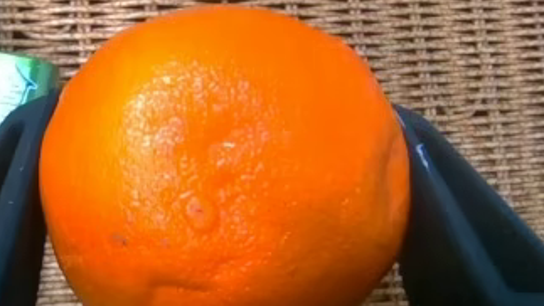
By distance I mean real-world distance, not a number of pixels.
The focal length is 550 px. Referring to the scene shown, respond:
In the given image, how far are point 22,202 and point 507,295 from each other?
0.246 feet

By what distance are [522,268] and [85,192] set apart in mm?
68

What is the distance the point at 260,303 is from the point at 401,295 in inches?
6.40

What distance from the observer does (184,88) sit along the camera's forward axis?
0.083 meters

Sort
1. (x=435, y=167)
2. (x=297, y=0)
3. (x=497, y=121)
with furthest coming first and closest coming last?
(x=497, y=121) → (x=297, y=0) → (x=435, y=167)

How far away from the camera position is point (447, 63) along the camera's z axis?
254 mm

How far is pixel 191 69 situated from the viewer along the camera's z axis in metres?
0.084

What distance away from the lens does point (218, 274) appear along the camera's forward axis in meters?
0.080

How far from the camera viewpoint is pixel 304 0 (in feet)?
0.778

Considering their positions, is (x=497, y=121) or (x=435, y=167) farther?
(x=497, y=121)

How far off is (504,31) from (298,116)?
0.210 m

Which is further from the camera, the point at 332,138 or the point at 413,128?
the point at 413,128

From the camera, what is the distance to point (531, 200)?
0.256 meters

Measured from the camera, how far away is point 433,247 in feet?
0.324

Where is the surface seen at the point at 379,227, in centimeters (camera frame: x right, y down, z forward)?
(1.7, 1.2, 9.3)

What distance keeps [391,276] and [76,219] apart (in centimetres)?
17.2

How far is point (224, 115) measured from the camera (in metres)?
0.082

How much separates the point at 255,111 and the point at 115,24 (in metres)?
0.149

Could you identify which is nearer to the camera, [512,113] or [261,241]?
[261,241]

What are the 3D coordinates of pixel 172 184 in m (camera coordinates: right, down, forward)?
(-0.015, 0.005, 0.079)

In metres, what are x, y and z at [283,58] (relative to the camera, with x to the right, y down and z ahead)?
(0.002, -0.015, 0.088)

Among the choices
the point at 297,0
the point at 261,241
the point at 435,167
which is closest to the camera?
the point at 261,241

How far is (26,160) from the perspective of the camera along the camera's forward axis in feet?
0.306
